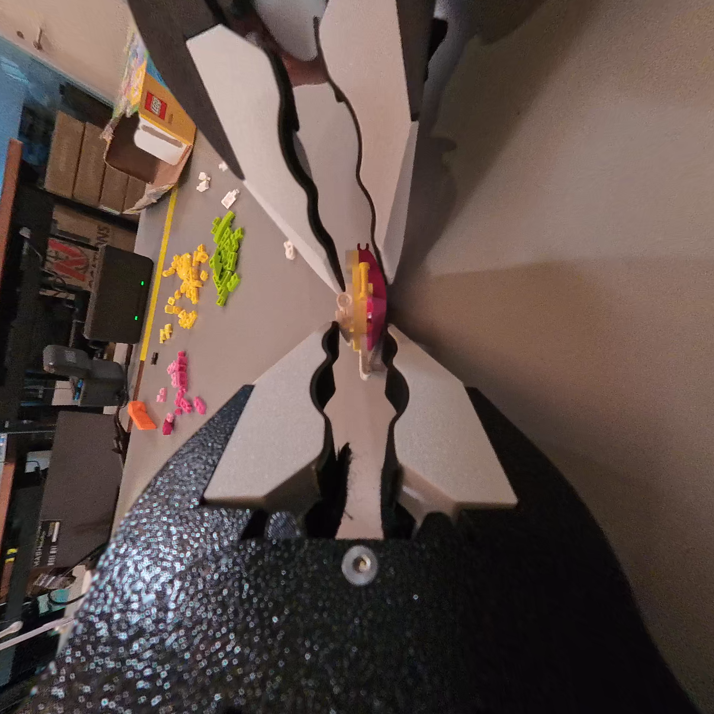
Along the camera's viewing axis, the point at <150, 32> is 9.6 centimetres out.
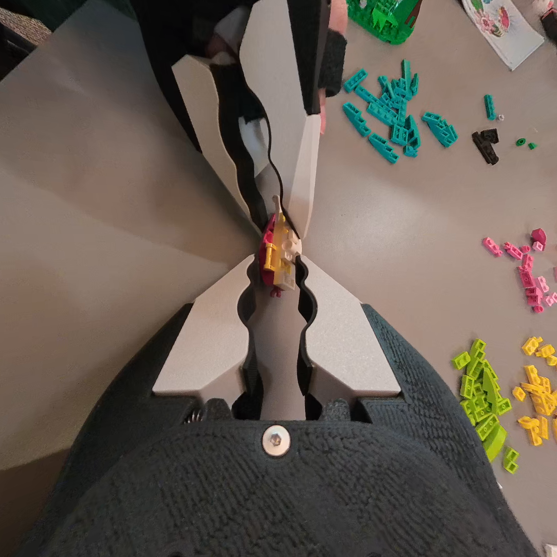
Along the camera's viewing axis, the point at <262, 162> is 15.9 centimetres out.
